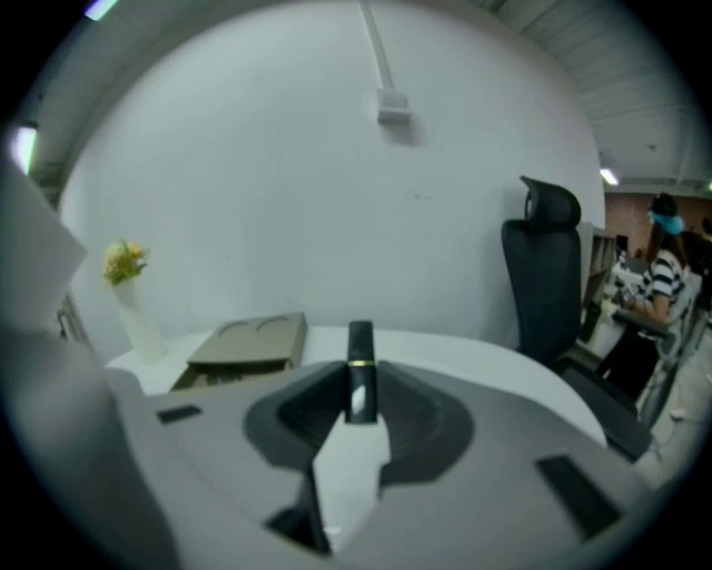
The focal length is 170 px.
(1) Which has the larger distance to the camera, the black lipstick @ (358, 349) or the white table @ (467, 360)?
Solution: the white table
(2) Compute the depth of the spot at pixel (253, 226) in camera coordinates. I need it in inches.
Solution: approx. 15.9 in
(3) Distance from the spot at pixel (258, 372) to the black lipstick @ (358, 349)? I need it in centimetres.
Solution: approx. 28.9 cm
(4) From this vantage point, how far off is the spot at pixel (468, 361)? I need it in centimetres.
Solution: approx. 27.0 cm
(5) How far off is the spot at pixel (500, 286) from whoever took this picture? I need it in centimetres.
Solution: approx. 53.6 cm
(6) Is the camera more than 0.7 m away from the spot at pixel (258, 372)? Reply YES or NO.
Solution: NO
